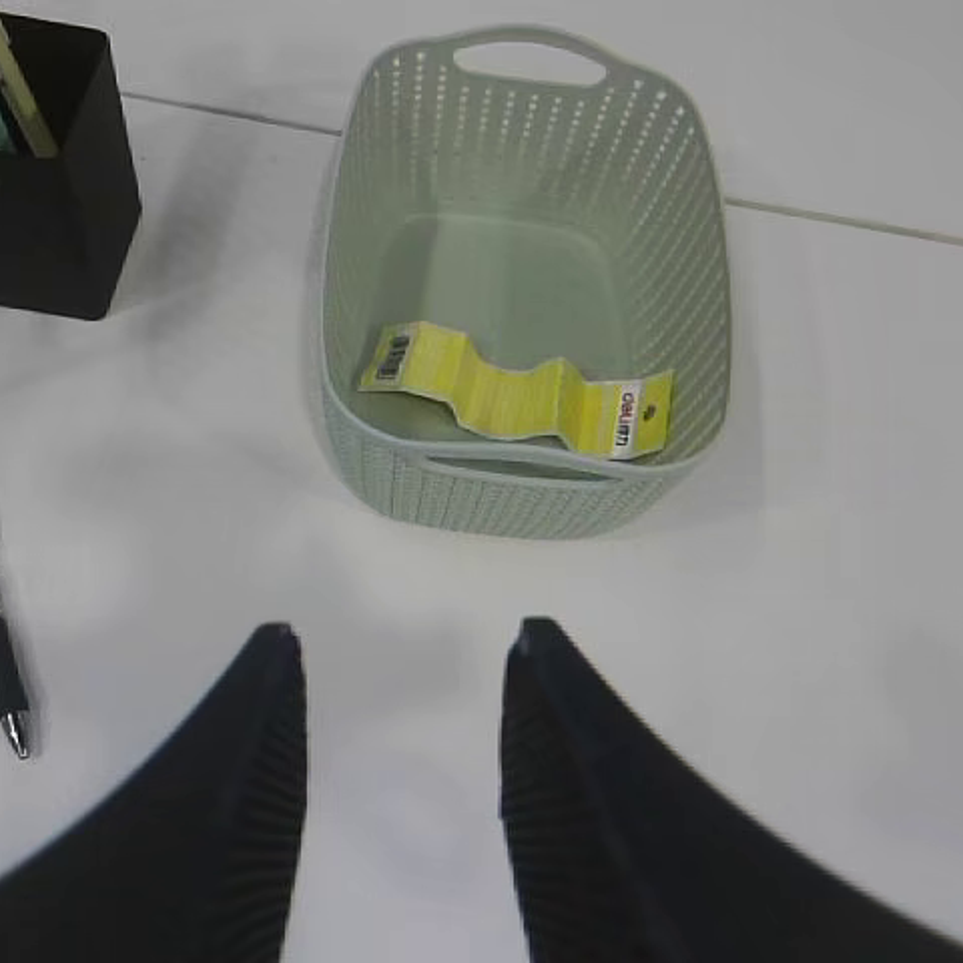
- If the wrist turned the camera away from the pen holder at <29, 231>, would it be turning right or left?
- right
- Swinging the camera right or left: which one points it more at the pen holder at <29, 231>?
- left
